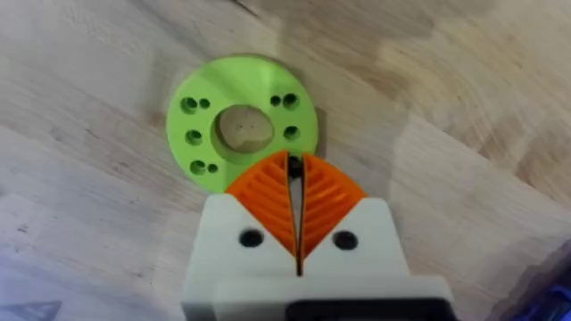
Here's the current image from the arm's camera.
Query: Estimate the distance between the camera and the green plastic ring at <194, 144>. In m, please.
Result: It's 0.189 metres away.
